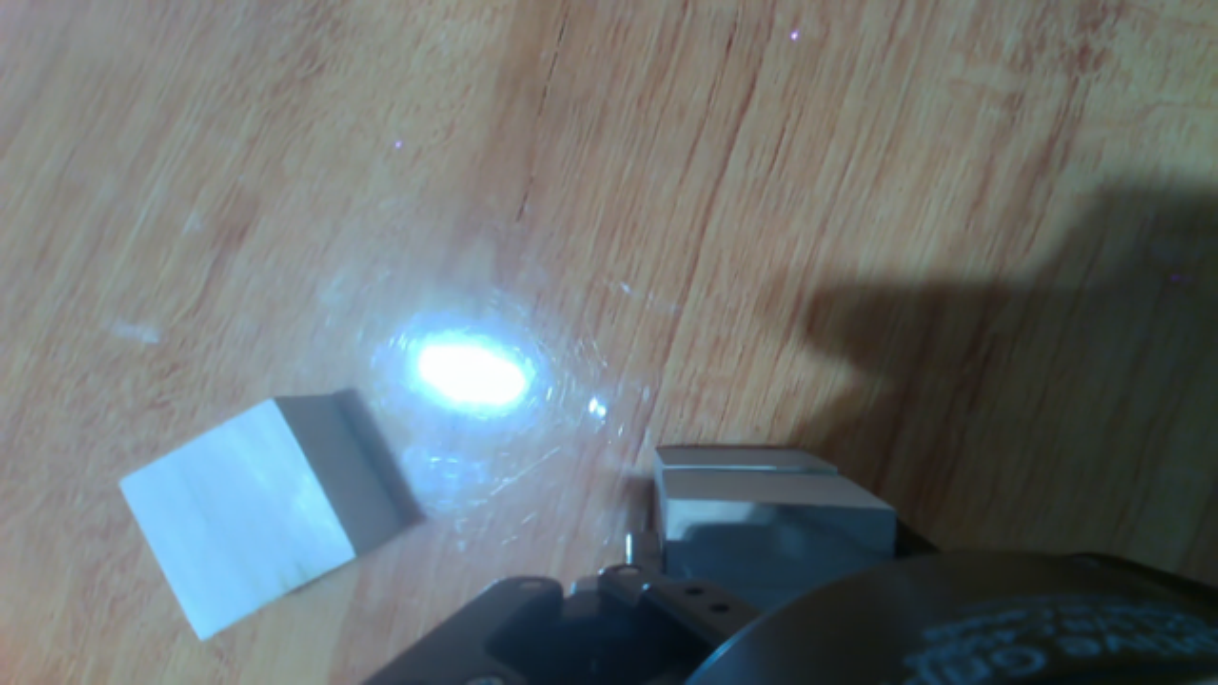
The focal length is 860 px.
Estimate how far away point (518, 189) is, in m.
0.288
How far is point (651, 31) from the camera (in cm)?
28.8
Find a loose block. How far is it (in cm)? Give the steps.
Position in the image: (257, 514)
Edges: (218, 426), (303, 583)
Size in pixels = sqrt((303 - 218)^2 + (583 - 426)^2) = 179 px
True size: about 4.9 cm
Distance = focal length * true size / size in pixels = 860 * 4.9 / 179 = 23.5 cm
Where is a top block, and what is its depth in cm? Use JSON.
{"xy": [773, 505], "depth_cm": 18.6}
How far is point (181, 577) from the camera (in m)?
0.238
